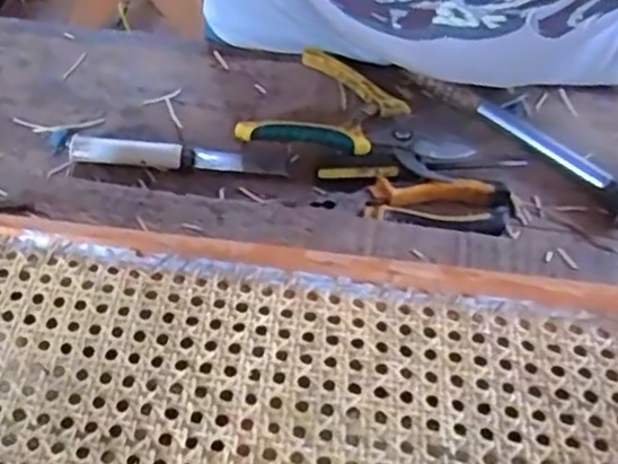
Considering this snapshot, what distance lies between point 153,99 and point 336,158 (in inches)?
7.23

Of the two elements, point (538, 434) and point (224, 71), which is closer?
point (538, 434)

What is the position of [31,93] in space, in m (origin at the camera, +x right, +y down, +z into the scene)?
(-0.266, -0.133, 0.650)

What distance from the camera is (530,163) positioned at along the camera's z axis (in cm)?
63.4

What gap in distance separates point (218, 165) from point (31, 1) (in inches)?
59.64

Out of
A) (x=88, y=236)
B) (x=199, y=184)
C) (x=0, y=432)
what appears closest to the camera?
(x=0, y=432)

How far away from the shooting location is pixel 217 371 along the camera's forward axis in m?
0.392

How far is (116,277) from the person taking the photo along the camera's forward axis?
16.69 inches

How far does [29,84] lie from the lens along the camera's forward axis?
2.164ft

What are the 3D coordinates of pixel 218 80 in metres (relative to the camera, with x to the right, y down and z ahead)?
(-0.089, -0.145, 0.682)

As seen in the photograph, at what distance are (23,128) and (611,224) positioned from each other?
0.497 metres

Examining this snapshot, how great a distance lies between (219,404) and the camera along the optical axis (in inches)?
14.94

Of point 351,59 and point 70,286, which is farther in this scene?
point 351,59

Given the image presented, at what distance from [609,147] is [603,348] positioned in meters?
0.277

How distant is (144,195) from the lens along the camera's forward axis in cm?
49.1

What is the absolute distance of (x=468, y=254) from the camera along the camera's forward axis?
19.22 inches

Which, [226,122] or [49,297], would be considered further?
[226,122]

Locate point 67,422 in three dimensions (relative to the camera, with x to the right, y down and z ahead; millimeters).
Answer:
(-126, 99, 364)

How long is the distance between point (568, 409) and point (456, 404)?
0.056 m

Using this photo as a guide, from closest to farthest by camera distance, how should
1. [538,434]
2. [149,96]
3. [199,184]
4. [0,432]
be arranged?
[0,432], [538,434], [199,184], [149,96]

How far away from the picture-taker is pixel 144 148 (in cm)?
59.7

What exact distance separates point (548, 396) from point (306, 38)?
392 mm

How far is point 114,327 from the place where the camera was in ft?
1.318
